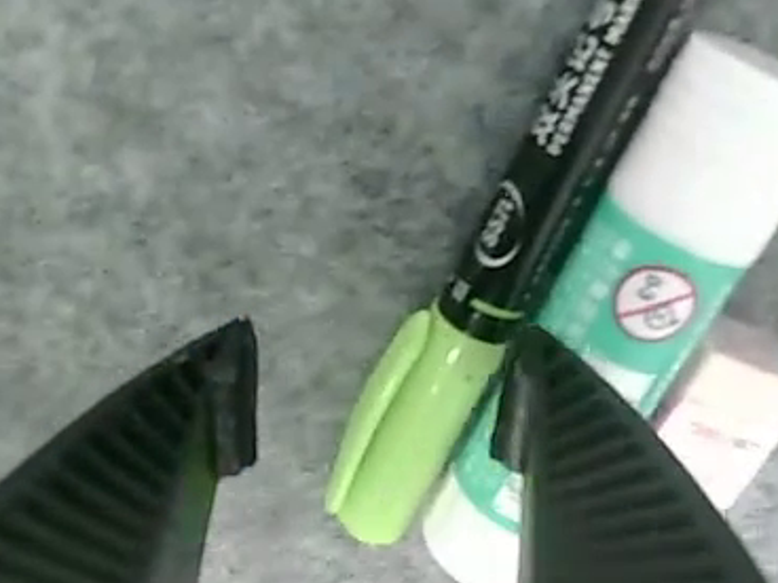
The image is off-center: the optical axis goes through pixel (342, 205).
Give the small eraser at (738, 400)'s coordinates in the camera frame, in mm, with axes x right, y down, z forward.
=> (53, 26, 128)
